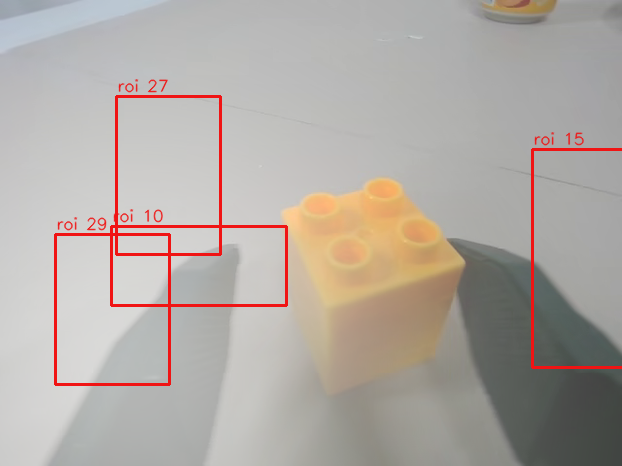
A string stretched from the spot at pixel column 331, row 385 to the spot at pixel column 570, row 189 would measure 13.5 centimetres.
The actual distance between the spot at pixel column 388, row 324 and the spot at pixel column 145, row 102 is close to 22.2 centimetres.
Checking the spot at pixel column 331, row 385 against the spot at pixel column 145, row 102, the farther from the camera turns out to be the spot at pixel column 145, row 102.
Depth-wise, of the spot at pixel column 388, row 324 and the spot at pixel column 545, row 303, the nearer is the spot at pixel column 545, row 303.
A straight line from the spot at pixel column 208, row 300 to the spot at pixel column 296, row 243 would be 2.5 centimetres long.
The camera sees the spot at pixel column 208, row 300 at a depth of 7.7 centimetres.
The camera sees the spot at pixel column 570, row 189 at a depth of 15.9 centimetres.
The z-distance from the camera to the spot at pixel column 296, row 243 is 9.1 centimetres.
